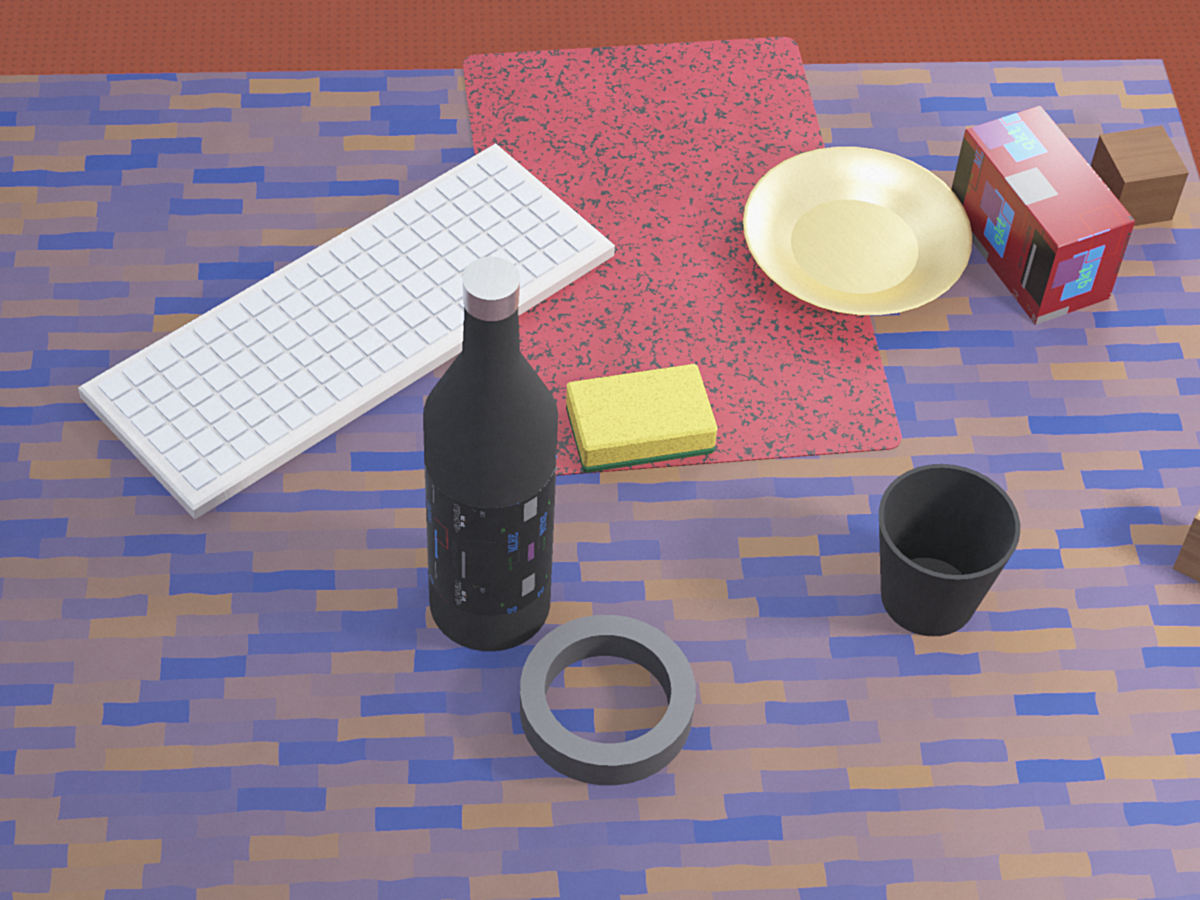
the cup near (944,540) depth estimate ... 1.42 m
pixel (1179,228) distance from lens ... 1.63 m
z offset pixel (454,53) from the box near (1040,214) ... 1.30 m
